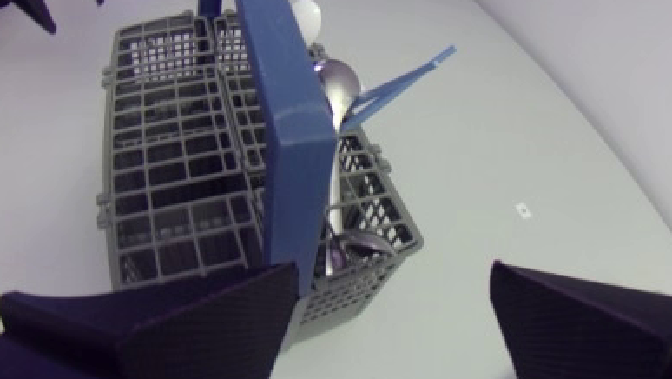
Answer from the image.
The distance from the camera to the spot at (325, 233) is 18 cm.
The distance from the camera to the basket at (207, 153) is 20 cm.
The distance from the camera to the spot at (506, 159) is 43 cm.
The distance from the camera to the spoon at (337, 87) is 21 cm.
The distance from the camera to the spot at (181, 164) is 19 cm.
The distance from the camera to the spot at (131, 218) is 17 cm.
